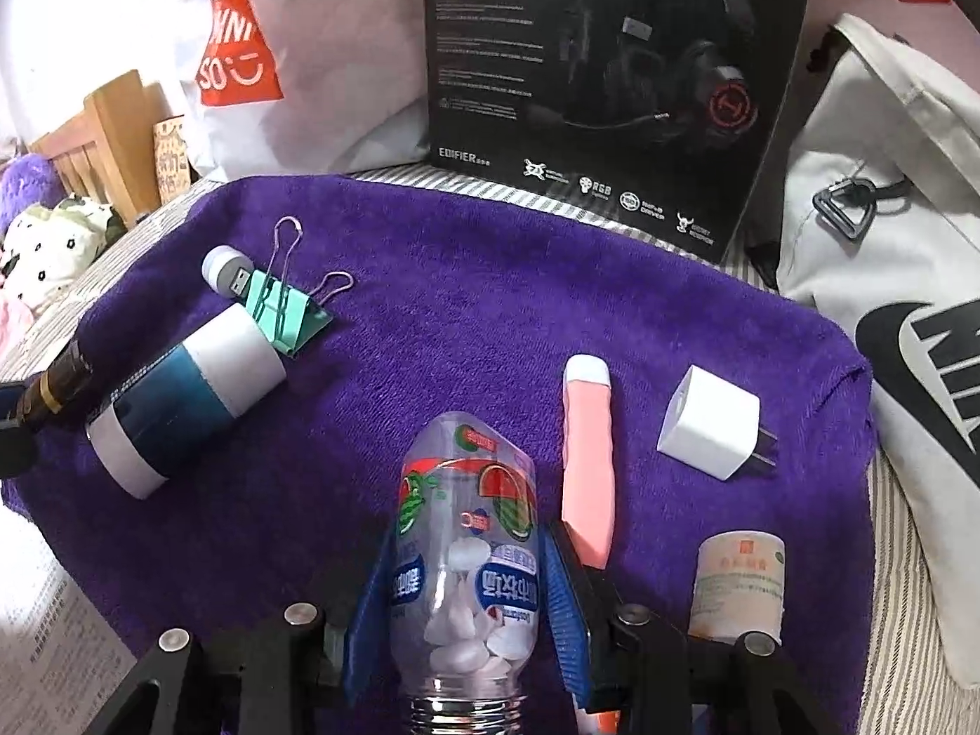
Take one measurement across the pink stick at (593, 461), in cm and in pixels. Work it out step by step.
Real size ~ 1.6 cm
Edge pixels: (562, 461), (613, 461)
Apparent size = 613 - 562 = 51 px
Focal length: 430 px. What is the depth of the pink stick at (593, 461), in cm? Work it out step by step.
Distance = focal length * real size / apparent size = 430 * 1.6 / 51 = 13.5 cm
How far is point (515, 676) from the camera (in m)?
0.085
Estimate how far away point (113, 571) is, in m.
0.115
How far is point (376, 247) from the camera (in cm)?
19.4
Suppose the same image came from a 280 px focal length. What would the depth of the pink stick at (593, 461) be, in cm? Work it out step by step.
Distance = focal length * real size / apparent size = 280 * 1.6 / 51 = 8.8 cm
